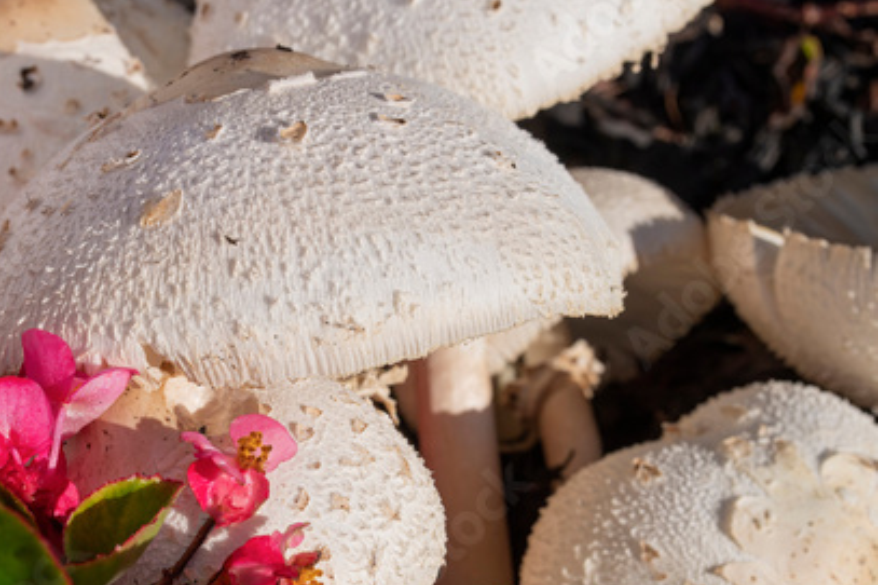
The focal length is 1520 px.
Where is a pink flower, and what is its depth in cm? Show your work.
Position in the image: (7, 434)
Edge pixels: (3, 378), (22, 499)
Span in the image = √((22 − 3)² + (499 − 378)²) = 122 px
Physical span ≈ 2.2 cm
Depth = focal length × physical span / span in the image = 1520 × 2.2 / 122 = 27.4 cm
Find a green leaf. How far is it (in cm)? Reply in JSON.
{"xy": [11, 577], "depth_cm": 23.3}
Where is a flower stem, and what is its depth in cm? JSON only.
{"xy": [186, 555], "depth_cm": 27.9}
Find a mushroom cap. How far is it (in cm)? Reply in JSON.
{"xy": [281, 232], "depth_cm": 27.6}
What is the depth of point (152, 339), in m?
0.273
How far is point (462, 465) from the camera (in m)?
0.390
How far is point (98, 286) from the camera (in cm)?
27.7
